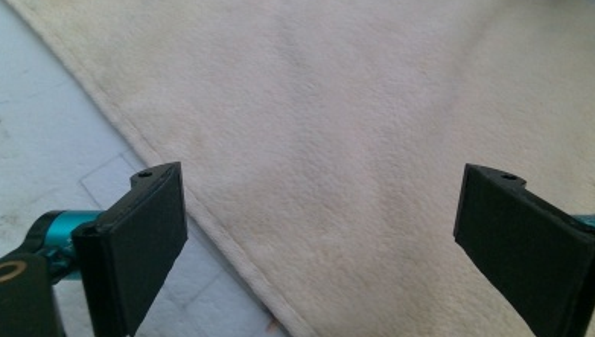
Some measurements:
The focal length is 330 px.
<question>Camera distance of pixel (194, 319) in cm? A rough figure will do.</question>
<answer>12</answer>
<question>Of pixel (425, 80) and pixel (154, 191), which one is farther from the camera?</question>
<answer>pixel (425, 80)</answer>
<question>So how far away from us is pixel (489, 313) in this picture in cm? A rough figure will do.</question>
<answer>13</answer>
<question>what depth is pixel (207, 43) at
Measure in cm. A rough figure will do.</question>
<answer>19</answer>
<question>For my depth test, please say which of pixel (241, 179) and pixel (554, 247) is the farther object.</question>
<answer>pixel (241, 179)</answer>
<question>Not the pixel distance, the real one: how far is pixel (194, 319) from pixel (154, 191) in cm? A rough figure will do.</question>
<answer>6</answer>
